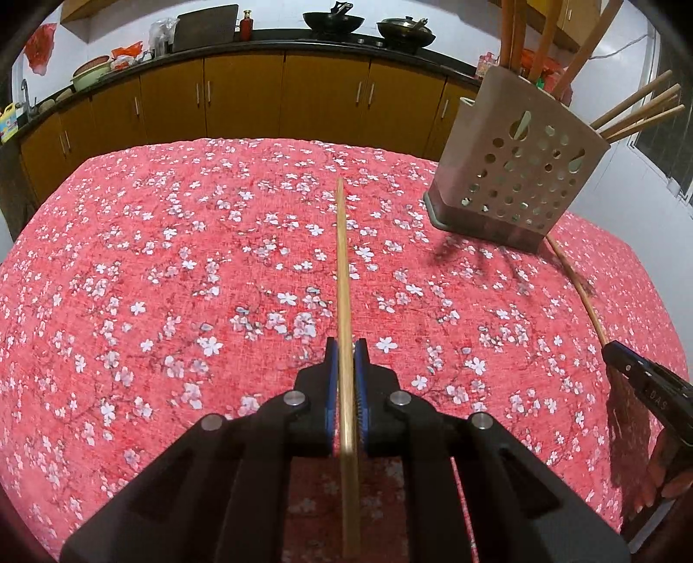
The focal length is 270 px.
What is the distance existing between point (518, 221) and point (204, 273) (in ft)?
0.808

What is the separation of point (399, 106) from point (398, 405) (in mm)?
1313

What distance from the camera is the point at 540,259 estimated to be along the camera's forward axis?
0.215m

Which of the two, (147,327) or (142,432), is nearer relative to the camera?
(142,432)

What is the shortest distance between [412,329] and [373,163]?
19.4 cm

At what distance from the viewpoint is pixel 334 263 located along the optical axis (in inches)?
6.46

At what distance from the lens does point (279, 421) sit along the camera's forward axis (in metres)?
0.064

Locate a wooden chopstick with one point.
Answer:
(342, 259)

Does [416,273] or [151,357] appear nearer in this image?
[151,357]

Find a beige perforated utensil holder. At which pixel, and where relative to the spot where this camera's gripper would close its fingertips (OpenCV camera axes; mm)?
[515, 173], offset (128, -117, 28)

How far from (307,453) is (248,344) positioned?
72 millimetres

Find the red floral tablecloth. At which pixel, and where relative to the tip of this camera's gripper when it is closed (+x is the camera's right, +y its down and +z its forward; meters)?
(173, 282), offset (-0.102, -0.035, 0.004)

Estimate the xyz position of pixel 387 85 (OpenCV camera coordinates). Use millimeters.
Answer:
(189, -884, 949)

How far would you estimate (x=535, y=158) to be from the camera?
0.144 metres

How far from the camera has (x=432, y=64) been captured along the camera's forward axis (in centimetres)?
85.6

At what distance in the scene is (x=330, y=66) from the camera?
0.864 meters

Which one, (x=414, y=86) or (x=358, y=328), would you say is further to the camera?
(x=414, y=86)

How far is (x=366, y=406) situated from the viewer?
73 millimetres

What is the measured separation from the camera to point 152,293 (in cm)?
12.7

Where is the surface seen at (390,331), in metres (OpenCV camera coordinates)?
(0.024, 0.026, 0.139)
